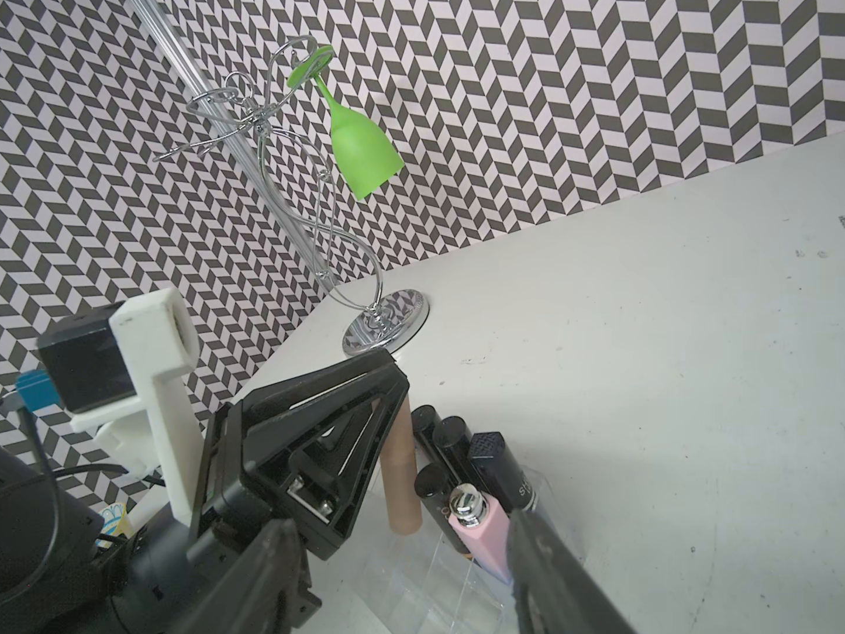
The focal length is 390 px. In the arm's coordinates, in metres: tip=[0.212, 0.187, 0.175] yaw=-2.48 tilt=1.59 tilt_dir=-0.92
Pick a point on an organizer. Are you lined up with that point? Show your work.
Organizer: at (425, 589)
Going straight down, the gripper lands: below the image
Gap right in the image ≈ -0.067 m
Gap up in the image ≈ 0.095 m
Image right, in the arm's axes = (cos(yaw), sin(yaw)) = (cos(-2.48), sin(-2.48)) = (-0.789, -0.614)
Image up, in the arm's axes = (-sin(yaw), cos(yaw)) = (0.614, -0.789)
Move = gap right · image right + gap up · image up = -0.067 · (-0.789, -0.614) + 0.095 · (0.614, -0.789) = (0.111, -0.034) m
Target = tip + move = (0.212, 0.187) + (0.111, -0.034) = (0.323, 0.153) m
Length of the move = √(0.111² + (-0.034)²) = 0.116 m
Lined up (within 0.02 m)? 0.116 ≥ 0.02, so no
